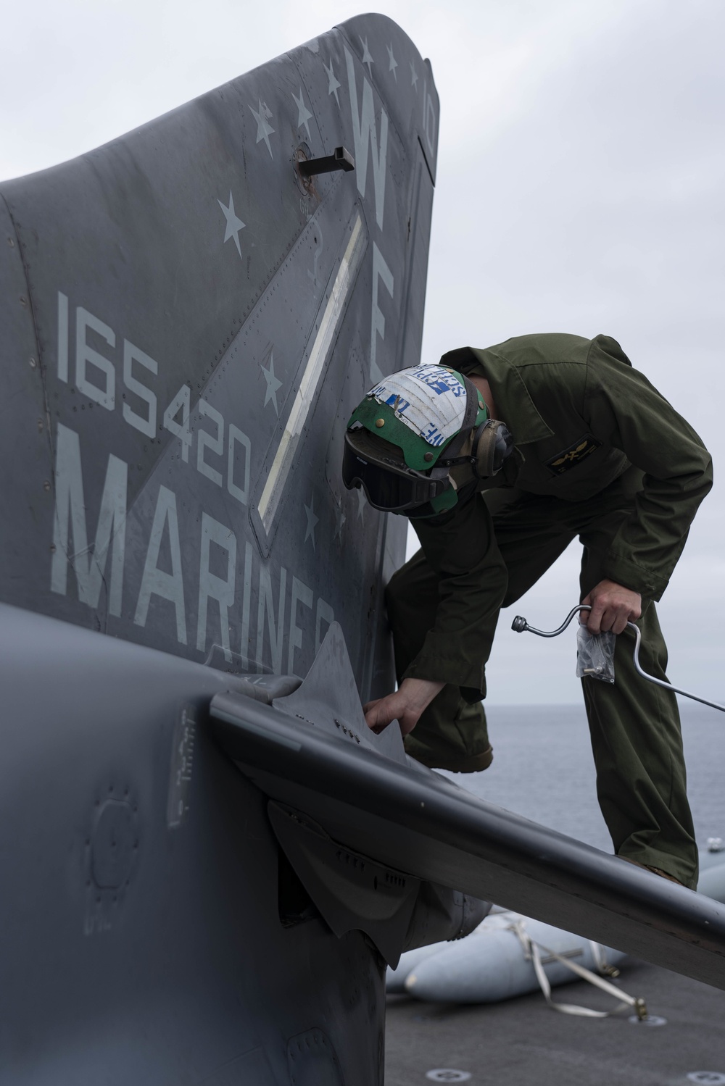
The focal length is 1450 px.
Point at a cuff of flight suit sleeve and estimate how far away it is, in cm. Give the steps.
Pixel: (449, 674)
Edges: (411, 663), (485, 687)
Size in pixels = √((485 − 411)² + (687 − 663)²) = 78 px
Real size ≈ 15.1 cm
Distance = focal length × real size / size in pixels = 1450 × 15.1 / 78 = 280.7 cm
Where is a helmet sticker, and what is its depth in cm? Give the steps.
Pixel: (425, 401)
Edges: (383, 379), (462, 420)
Size in pixels = √((462 − 383)² + (420 − 379)²) = 89 px
Real size ≈ 15.8 cm
Distance = focal length × real size / size in pixels = 1450 × 15.8 / 89 = 257.4 cm
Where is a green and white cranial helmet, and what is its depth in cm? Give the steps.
Pixel: (420, 440)
Edges: (343, 477), (486, 409)
Size in pixels = √((486 − 343)² + (477 − 409)²) = 158 px
Real size ≈ 28.2 cm
Distance = focal length × real size / size in pixels = 1450 × 28.2 / 158 = 258.8 cm
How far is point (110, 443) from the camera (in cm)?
199.4
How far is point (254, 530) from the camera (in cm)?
232.3
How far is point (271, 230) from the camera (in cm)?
242.1
